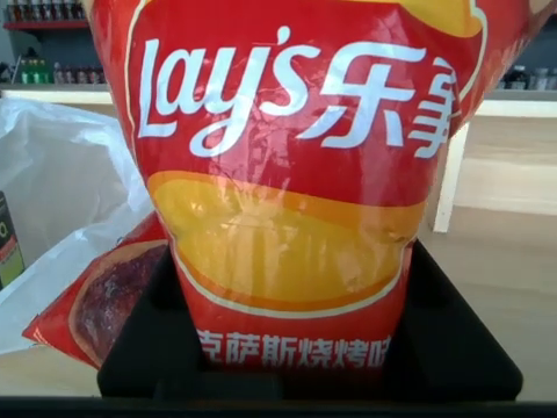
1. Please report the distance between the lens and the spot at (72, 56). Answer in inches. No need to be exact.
About 74 inches
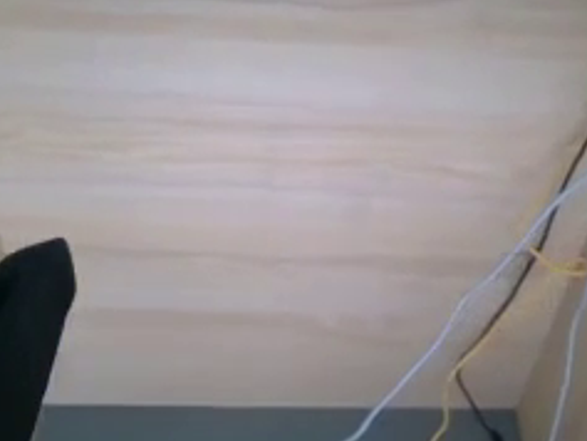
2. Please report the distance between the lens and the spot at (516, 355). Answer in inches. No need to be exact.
About 46 inches
